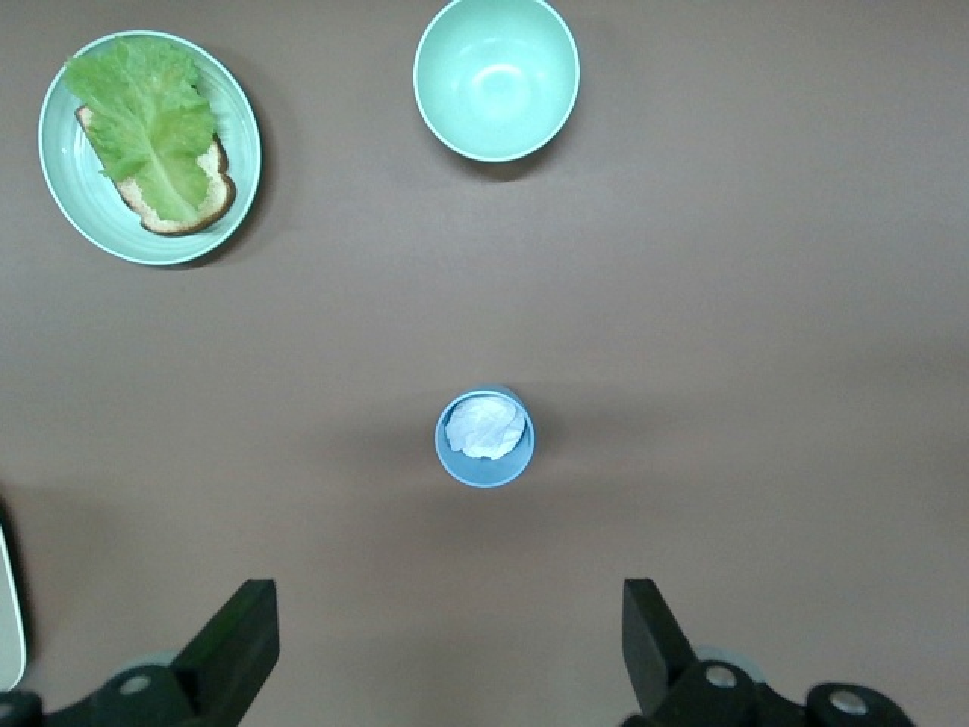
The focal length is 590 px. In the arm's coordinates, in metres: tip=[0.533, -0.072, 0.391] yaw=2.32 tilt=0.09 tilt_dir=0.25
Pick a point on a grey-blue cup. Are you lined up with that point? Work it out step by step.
Grey-blue cup: pixel (486, 438)
Spot straight below the gripper: (496, 365)
Error right in the picture ≈ -0.008 m
Error up in the picture ≈ -0.059 m
Picture right, in the arm's axes = (cos(yaw), sin(yaw)) = (cos(2.32), sin(2.32)) = (-0.681, 0.732)
Picture up, in the arm's axes = (-sin(yaw), cos(yaw)) = (-0.732, -0.681)
Move = error right × picture right + error up × picture up = -0.008 × (-0.681, 0.732) + (-0.059) × (-0.732, -0.681) = (0.049, 0.034) m
Target = tip + move = (0.533, -0.072) + (0.049, 0.034) = (0.582, -0.038) m
Length of the move = √(0.049² + 0.034²) = 0.060 m
Lined up (within 0.02 m)? 0.060 ≥ 0.02, so no
